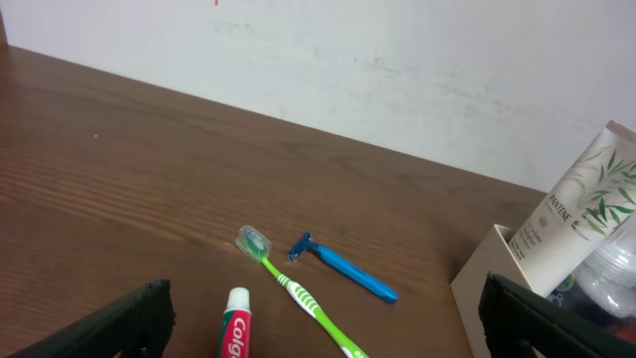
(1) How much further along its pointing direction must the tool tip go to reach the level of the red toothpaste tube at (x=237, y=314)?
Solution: Around 0.100 meters to go.
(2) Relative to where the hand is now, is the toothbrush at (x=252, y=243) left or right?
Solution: That's left.
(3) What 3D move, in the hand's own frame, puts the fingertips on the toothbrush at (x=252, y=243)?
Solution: It's 0.066 meters left, 0.121 meters down and 0.185 meters forward in the gripper's frame.
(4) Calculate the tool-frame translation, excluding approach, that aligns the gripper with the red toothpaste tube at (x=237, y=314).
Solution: 0.062 meters left and 0.123 meters down.
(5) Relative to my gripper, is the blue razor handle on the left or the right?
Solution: right
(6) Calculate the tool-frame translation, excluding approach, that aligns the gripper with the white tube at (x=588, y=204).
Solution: To line the gripper up with the white tube at (x=588, y=204) in its own frame, it should move 0.202 meters right and 0.050 meters down.
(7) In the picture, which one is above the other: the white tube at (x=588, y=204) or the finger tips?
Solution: In the picture, the white tube at (x=588, y=204) is above the finger tips.
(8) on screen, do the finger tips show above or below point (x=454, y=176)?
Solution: In the photo, the finger tips are below point (x=454, y=176).
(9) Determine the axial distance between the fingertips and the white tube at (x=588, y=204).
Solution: 0.138 meters more.
